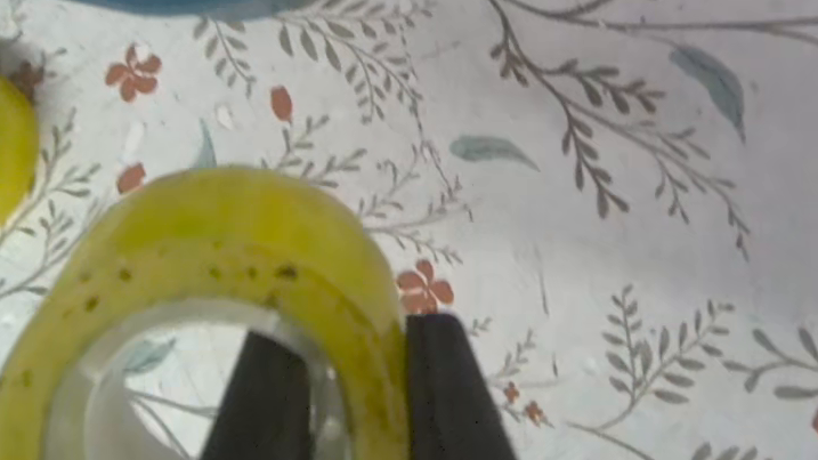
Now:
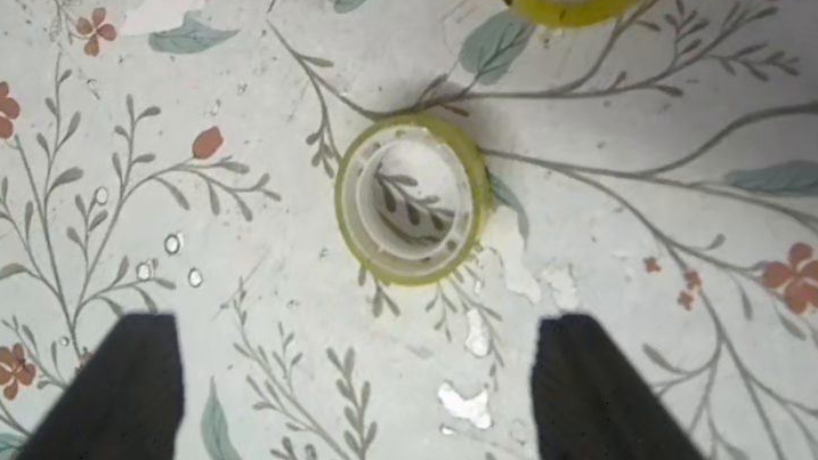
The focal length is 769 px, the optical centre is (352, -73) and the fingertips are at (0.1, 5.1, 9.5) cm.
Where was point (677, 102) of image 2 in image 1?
[42, 301]
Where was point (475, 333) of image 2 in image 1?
out of view
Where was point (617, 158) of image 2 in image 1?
out of view
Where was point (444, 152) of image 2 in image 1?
out of view
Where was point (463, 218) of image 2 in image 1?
out of view
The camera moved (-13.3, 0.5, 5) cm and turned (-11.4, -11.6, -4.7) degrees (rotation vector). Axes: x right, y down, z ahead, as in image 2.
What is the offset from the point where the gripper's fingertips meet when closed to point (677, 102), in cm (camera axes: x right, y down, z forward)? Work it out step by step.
In image 1: (42, 301)
Lens distortion: small
Without the rotation = (42, 301) rotated by (11.4, 11.6, 4.7) degrees = (206, 94)
Disparity in x = 206 - 677 = -471 px
Pixels from centre = 206 - 352 = -146 px
Depth = (focal length * move right - pixels from centre * move ahead) / disparity = (769 * (-13.3) - (-146) * 5) / (-471) = (-10227.7 - (-730)) / (-471) = -9497.7 / (-471) = 20.2 cm
Right of the camera ≈ 8.5 cm
Down from the camera ≈ 4.3 cm
Offset = (right, down, depth) - fingertips = (8.5, 4.3, 20.2) - (0.1, 5.1, 9.5) = (8.4, -0.8, 10.7) cm
Between the fingers? no
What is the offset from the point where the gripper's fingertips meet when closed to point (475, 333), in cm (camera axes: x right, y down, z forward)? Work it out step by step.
In image 1: out of view, so can't triangulate
Depth ≈ 20.9 cm
Right of the camera ≈ 3.4 cm
Down from the camera ≈ 10.3 cm
Offset = (right, down, depth) - fingertips = (3.4, 10.3, 20.9) - (0.1, 5.1, 9.5) = (3.3, 5.2, 11.4) cm
Between the fingers? no
